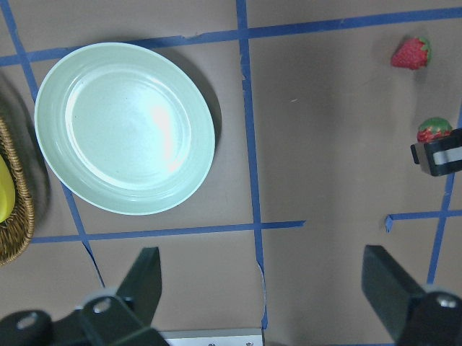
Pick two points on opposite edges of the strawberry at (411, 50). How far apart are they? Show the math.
Physical span ≈ 2.8 cm
Opposite edges: (411, 38), (411, 68)
Span in the image = 68 − 38 = 30 px
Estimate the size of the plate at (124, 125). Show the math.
Physical span ≈ 19.5 cm
Opposite edges: (46, 76), (203, 181)
Span in the image = √((203 − 46)² + (181 − 76)²) = 189 px
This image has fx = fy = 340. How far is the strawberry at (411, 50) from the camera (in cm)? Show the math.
Distance = focal length × physical span / span in the image = 340 × 2.8 / 30 = 31.7 cm
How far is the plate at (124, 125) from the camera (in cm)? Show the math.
Distance = focal length × physical span / span in the image = 340 × 19.5 / 189 = 35.1 cm
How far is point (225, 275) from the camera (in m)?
0.479
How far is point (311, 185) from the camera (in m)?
0.414
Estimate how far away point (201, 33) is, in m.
0.344
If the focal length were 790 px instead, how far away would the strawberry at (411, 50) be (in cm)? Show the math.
Distance = focal length × physical span / span in the image = 790 × 2.8 / 30 = 73.7 cm
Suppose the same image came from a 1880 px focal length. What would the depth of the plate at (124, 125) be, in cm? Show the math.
Distance = focal length × physical span / span in the image = 1880 × 19.5 / 189 = 194.0 cm
